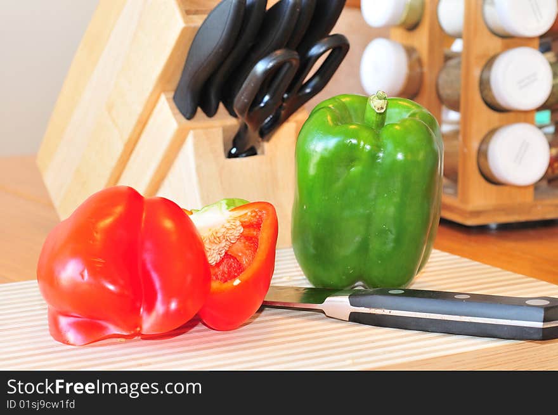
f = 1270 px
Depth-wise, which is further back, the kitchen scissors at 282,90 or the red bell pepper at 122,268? the kitchen scissors
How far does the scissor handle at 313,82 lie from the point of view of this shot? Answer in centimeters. 78.6 cm
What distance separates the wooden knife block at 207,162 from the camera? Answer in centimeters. 78.9 cm
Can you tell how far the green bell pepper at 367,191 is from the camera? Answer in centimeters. 71.3 cm
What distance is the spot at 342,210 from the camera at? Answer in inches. 28.2 in
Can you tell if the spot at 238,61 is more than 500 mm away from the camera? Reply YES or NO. YES
